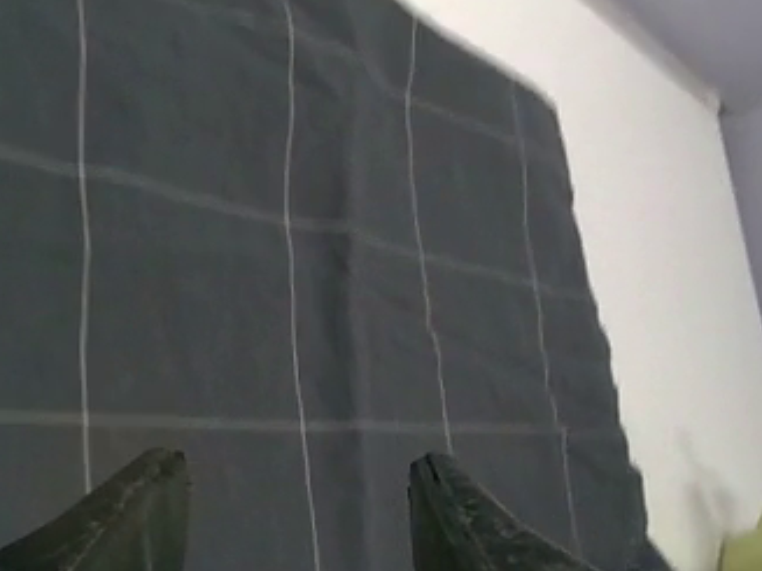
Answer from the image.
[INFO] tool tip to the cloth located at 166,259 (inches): 8.1
